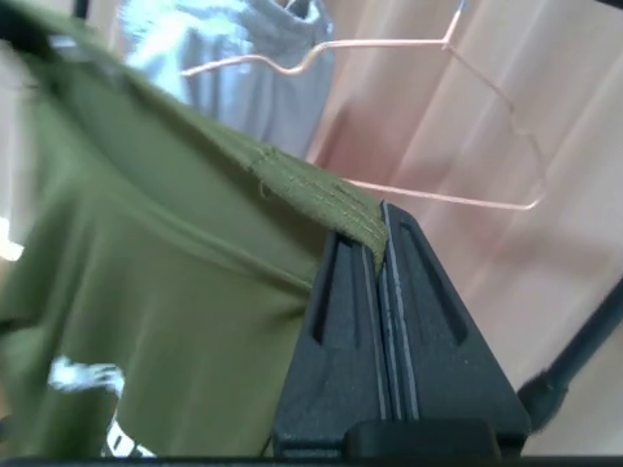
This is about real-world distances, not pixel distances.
The direct distance between pixel (422, 90) and pixel (589, 130) works out to 19.9 centimeters.
From where the picture was taken, pixel (380, 170) is about 58.3 centimeters away.
In this image, the depth of pixel (353, 90) is roughly 56.8 centimeters.
Between pixel (589, 195) and pixel (484, 267), the one lying at greater depth is pixel (484, 267).
